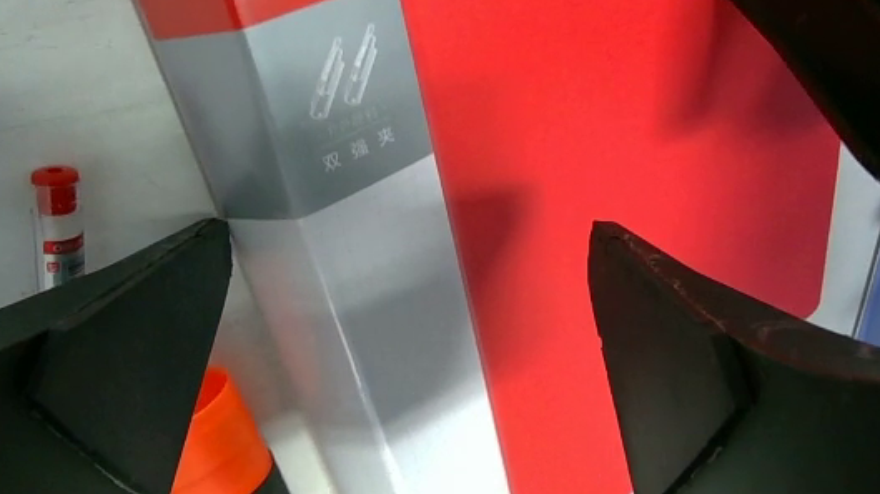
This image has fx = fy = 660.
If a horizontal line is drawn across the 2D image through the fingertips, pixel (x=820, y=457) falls below it.
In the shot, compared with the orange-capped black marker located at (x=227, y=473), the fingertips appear higher.
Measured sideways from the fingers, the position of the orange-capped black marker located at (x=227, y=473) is 4 cm to the left.
